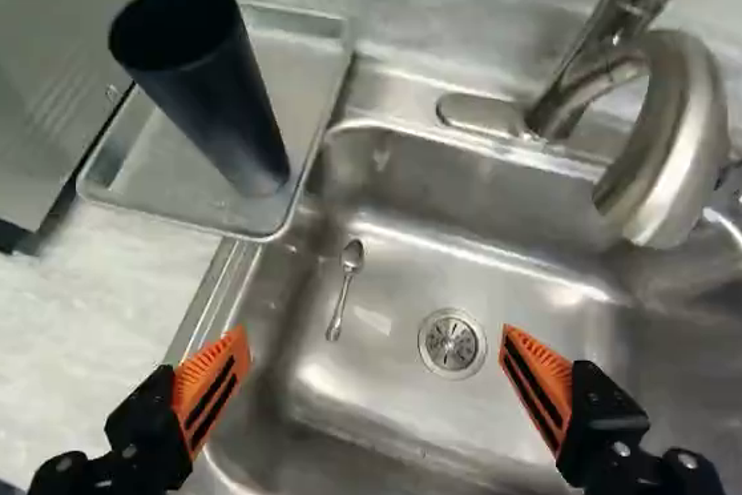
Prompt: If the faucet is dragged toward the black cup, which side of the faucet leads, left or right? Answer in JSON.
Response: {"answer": "left"}

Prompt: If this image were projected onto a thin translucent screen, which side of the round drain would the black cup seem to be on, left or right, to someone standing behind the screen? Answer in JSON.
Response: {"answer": "right"}

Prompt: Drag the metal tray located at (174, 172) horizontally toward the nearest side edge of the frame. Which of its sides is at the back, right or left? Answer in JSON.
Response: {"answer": "right"}

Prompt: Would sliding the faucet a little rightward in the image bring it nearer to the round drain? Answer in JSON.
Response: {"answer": "no"}

